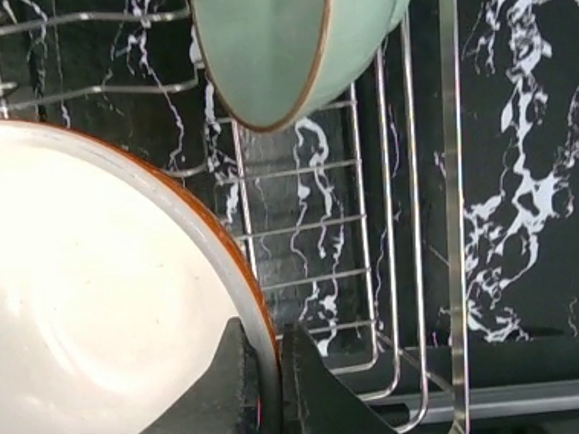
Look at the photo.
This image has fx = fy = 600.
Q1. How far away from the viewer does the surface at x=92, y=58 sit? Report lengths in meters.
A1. 0.313 meters.

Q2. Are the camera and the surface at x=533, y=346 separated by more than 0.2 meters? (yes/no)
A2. Yes.

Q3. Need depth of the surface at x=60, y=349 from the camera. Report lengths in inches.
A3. 7.1 inches.

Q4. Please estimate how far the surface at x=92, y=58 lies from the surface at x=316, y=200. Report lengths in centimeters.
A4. 14.2 centimeters.

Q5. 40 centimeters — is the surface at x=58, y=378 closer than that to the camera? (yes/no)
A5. Yes.

